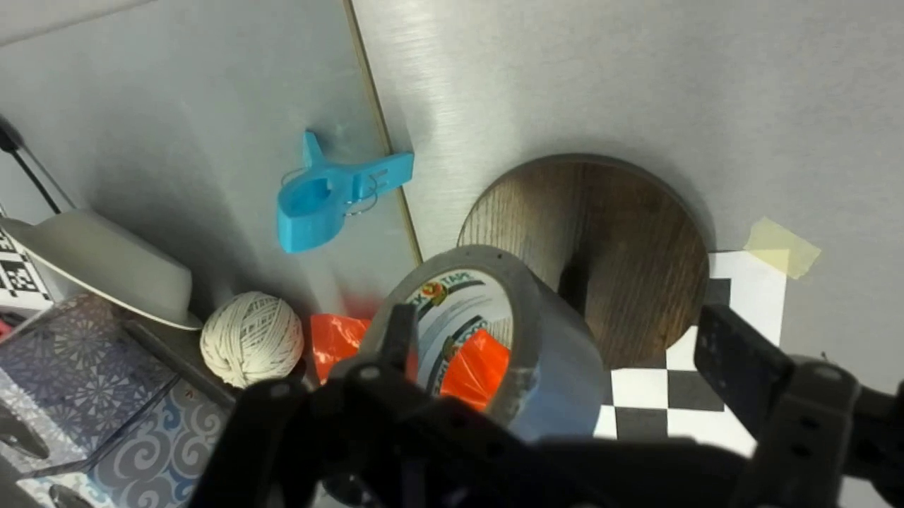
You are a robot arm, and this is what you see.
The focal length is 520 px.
The blue clip near [330, 185] is how far from the tape near [777, 245]? In cm, please. -> 28 cm
1 cm of clearance, enough for the tape near [777, 245]? Yes or no? -> no
From the image, estimate how long the tape near [777, 245] really is. In cm, please. -> 4 cm
The tape near [777, 245] — depth? In cm, please. -> 32 cm
